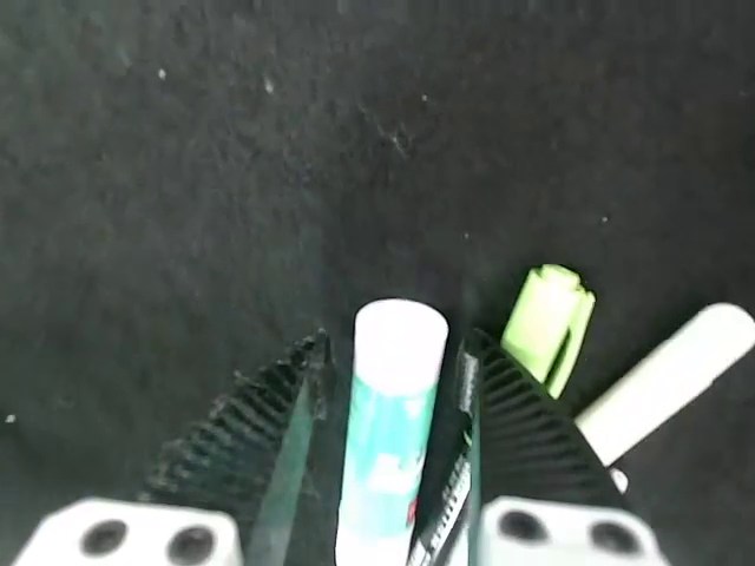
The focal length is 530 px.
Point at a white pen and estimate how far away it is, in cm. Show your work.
Position in the image: (667, 377)
Edges: (648, 353), (688, 403)
Apparent size = √((688 - 648)² + (403 - 353)²) = 64 px
Real size ≈ 1.5 cm
Distance from the camera = focal length · real size / apparent size = 530 · 1.5 / 64 = 12.4 cm
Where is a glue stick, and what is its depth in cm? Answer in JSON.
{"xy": [380, 448], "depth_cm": 12.9}
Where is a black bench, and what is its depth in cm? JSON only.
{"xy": [236, 142], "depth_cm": 10.7}
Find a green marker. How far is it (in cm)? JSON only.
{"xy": [550, 313], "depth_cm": 11.8}
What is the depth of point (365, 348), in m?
0.123
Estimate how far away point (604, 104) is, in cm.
10.0
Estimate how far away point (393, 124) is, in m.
0.104
